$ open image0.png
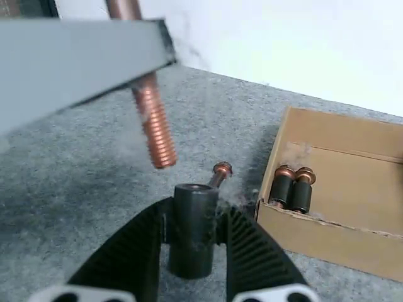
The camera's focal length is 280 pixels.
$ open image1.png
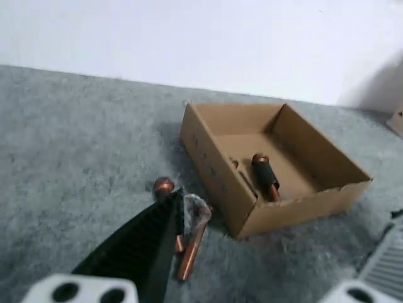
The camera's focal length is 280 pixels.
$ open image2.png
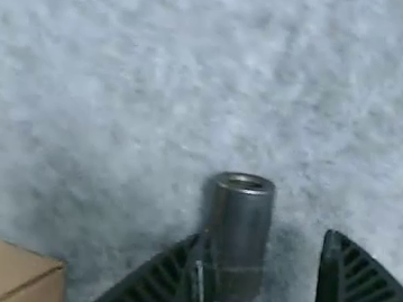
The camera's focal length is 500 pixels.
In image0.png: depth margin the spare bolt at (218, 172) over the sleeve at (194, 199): 7.4 in
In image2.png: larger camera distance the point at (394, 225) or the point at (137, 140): the point at (137, 140)
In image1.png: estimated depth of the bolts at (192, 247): 9.1 in
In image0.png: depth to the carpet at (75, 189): 11.2 in
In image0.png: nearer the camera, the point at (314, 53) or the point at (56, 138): the point at (56, 138)
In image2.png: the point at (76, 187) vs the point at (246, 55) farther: the point at (76, 187)
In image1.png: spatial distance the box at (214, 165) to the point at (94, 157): 5.0 in
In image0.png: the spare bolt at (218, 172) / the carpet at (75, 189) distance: 5.7 in
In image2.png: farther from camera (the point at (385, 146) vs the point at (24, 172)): the point at (24, 172)
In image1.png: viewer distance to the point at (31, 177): 10.2 in
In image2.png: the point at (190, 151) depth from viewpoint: 6.1 in
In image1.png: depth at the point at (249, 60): 19.0 in
